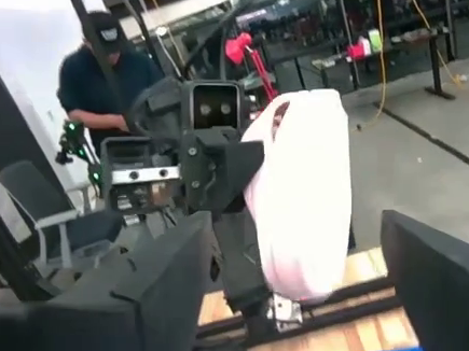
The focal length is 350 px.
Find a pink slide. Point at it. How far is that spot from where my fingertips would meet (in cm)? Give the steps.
Where the fingertips would meet: pixel (304, 223), depth ≈ 10.9 cm
Pink slide: pixel (298, 194), depth ≈ 19.2 cm
Ahead = object depth - fingertip depth = 19.2 - 10.9 = 8.3 cm
Right of the fingertips ≈ 0.4 cm
Down from the fingertips ≈ -0.2 cm
Total distance = √(ahead² + right² + down²) = √(8.3² + 0.4² + (-0.2)²) = 8.3 cm
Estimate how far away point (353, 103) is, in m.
5.07
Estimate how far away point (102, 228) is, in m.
2.41
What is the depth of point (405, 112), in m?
4.36
